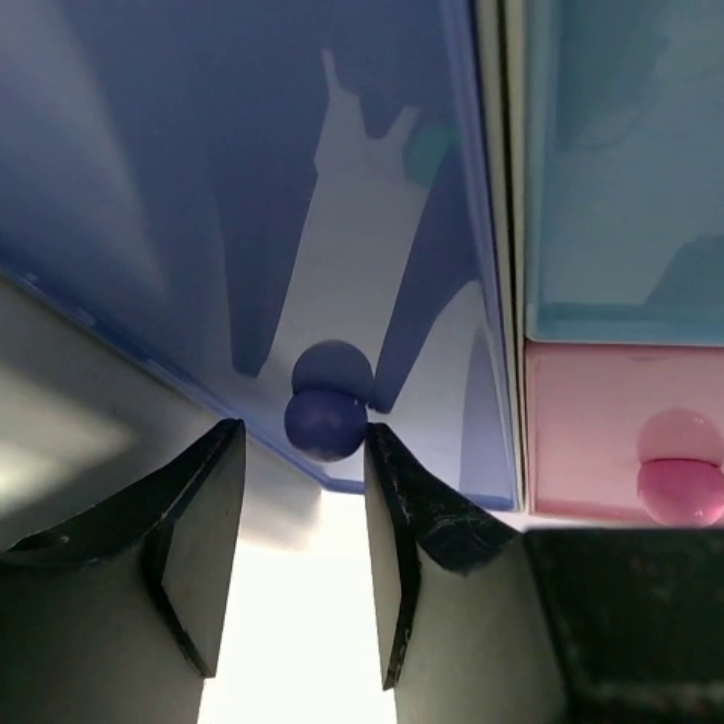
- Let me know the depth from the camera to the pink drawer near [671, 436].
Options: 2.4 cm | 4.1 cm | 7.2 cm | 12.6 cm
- 12.6 cm
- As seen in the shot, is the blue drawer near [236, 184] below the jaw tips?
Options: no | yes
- no
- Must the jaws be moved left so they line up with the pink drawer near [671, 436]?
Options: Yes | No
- No
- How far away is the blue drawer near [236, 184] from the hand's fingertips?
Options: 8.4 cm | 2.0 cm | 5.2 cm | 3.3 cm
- 8.4 cm
